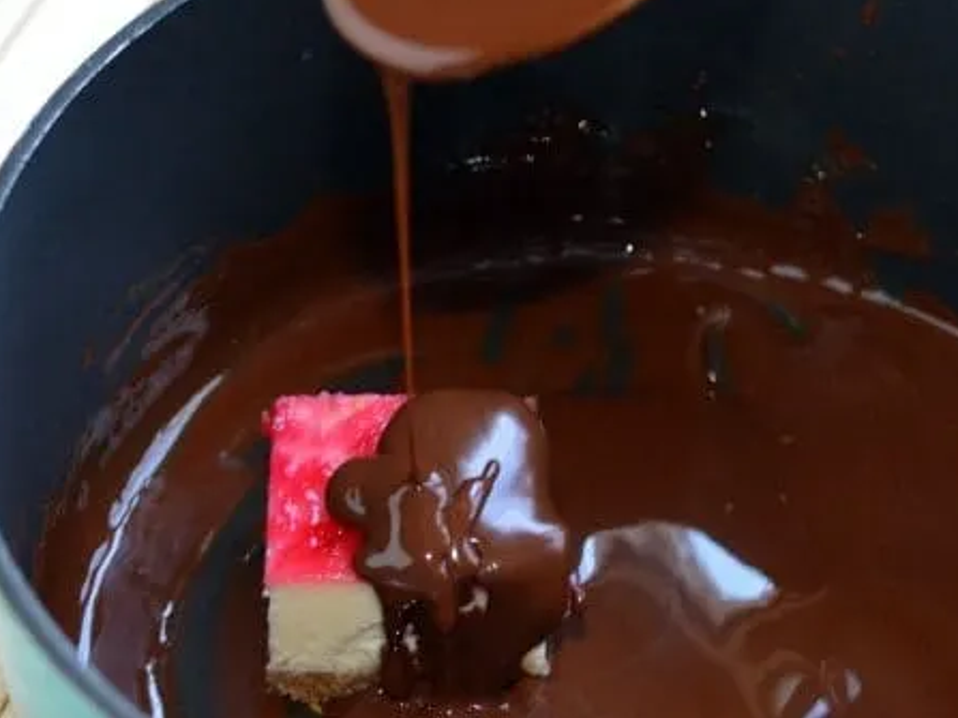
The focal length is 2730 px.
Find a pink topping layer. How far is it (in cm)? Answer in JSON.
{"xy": [307, 481], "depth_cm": 36.6}
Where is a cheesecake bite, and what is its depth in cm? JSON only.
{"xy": [412, 545], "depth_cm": 35.5}
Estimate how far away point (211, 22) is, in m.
0.357
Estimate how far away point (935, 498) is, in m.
0.387
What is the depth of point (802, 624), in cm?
37.0
